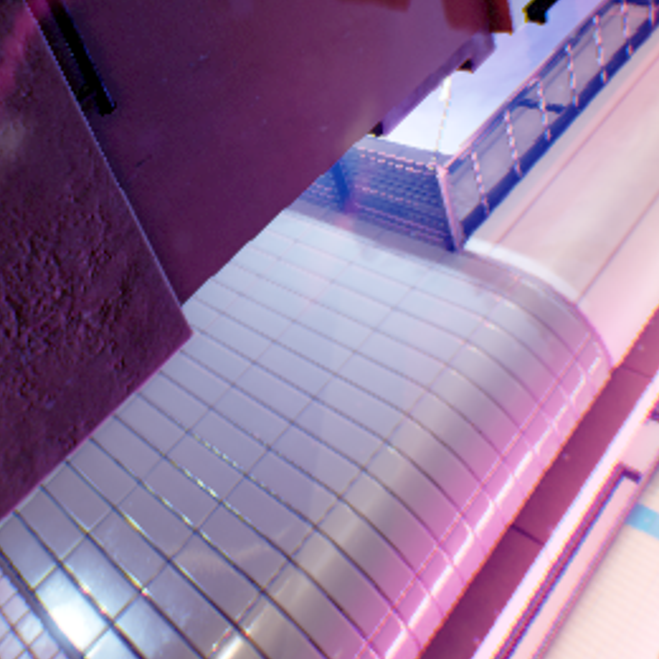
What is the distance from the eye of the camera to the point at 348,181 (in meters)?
8.18

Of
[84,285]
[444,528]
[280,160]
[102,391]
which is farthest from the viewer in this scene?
[444,528]

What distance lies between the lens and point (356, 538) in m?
6.26

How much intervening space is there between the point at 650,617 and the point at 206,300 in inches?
172

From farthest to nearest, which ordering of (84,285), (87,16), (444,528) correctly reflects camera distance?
(444,528)
(84,285)
(87,16)

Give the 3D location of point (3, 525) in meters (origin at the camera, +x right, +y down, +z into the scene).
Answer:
(-2.71, 1.58, 6.91)

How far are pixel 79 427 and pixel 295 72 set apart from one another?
129 centimetres

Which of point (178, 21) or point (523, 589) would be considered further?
point (523, 589)

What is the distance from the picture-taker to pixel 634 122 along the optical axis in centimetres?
833

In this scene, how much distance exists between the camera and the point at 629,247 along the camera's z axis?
7687 mm

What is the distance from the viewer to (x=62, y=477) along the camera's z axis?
7090mm

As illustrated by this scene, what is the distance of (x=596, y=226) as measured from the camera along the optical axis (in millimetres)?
7664

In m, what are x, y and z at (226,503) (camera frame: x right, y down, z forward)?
(-0.82, 1.25, 6.55)

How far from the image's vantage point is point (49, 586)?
6.44 metres

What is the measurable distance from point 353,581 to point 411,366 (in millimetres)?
1704

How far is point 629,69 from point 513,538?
16.8 feet

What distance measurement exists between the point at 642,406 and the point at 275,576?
11.3ft

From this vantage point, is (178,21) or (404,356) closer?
(178,21)

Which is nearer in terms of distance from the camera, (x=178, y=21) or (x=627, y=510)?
(x=178, y=21)

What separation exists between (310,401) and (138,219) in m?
4.76

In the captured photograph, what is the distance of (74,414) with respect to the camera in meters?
2.26

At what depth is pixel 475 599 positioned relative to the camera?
665 centimetres

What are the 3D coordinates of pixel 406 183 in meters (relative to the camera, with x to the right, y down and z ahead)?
(0.70, -1.37, 7.59)
